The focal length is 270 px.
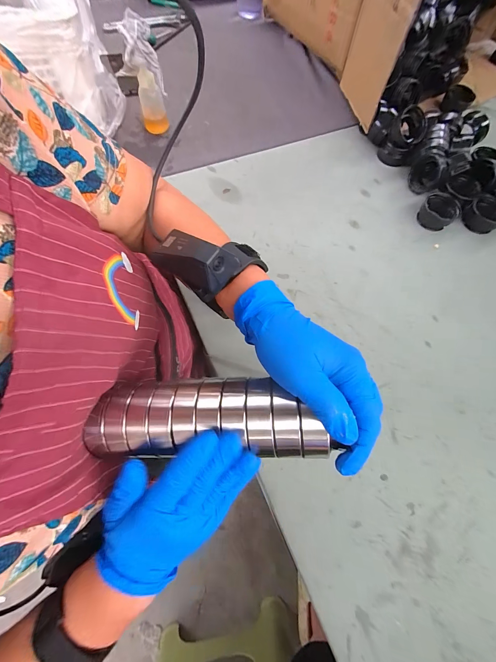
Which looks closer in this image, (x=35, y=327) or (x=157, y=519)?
(x=35, y=327)

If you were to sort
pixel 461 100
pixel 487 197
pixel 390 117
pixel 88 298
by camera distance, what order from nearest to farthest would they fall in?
pixel 88 298, pixel 487 197, pixel 390 117, pixel 461 100

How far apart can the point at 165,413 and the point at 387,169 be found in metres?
0.649

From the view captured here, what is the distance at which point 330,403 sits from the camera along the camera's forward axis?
0.169m

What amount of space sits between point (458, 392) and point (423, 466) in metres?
0.123

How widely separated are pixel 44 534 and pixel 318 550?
27.8cm

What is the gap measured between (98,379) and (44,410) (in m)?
0.039

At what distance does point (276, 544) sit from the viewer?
0.879 metres

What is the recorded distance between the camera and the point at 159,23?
2.504ft

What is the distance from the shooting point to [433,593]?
0.295 metres

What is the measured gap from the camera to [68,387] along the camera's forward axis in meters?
0.177

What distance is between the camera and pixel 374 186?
539 mm

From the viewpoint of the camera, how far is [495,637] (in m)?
0.282

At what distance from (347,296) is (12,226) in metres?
0.409

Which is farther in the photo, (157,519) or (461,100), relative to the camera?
(461,100)

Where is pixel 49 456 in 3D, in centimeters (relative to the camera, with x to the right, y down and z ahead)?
(-13.0, 8.2, 17.6)

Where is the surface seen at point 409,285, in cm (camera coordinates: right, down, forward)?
(27.5, -7.8, 45.5)

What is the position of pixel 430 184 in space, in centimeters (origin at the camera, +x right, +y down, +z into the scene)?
(36.1, -28.9, 52.8)

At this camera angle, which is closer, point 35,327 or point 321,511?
point 35,327

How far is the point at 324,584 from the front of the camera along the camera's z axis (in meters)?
0.295

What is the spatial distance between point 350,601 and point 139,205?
46.7cm

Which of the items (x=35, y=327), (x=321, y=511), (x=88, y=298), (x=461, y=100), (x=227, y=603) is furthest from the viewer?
(x=227, y=603)

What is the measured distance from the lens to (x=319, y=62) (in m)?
0.690
